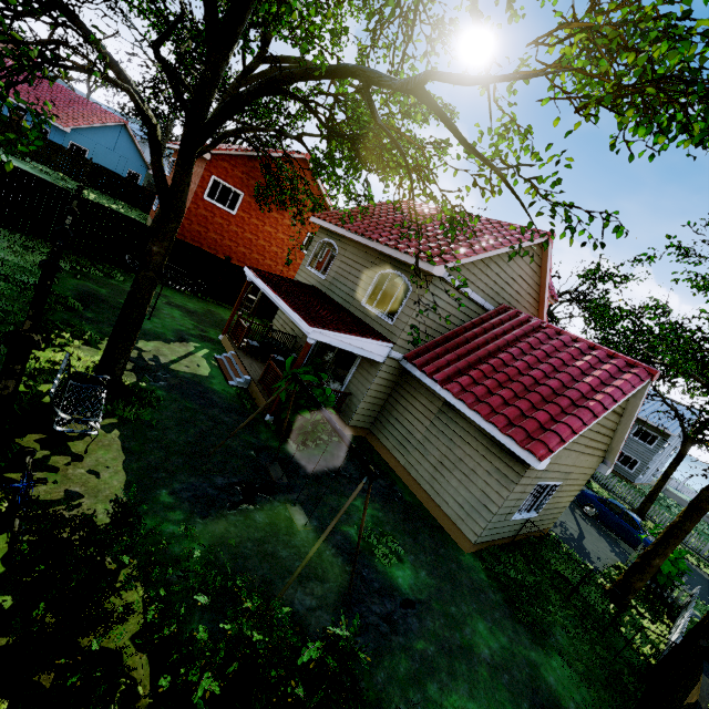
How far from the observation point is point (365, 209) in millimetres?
16984

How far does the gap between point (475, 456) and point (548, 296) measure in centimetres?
853

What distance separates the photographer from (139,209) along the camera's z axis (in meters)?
34.3

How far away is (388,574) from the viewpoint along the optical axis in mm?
7246

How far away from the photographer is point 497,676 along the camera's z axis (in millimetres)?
6227

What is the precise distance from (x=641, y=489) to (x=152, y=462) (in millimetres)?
46611

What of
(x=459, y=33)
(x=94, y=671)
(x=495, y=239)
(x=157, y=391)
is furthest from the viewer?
(x=495, y=239)

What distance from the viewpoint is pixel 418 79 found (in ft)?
15.0

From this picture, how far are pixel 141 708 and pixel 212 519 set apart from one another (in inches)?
116

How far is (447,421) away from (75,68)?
428 inches

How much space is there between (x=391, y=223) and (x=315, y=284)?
4211 mm

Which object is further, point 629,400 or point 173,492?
point 629,400

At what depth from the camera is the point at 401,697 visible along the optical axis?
5.06 m

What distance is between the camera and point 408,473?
11312 millimetres

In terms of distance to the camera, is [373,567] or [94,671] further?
[373,567]

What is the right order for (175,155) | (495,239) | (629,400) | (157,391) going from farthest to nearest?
(175,155) > (495,239) > (629,400) > (157,391)

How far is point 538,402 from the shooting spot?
957 centimetres

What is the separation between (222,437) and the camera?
8.64m

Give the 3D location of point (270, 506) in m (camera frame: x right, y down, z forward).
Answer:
(-1.73, 3.15, 7.32)

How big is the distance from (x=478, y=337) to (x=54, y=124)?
4063 cm

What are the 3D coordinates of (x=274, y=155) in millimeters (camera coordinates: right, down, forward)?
(-4885, -12095, 21562)

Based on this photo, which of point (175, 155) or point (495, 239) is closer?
point (495, 239)

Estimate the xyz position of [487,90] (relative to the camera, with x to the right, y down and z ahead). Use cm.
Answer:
(377, -746, 1001)
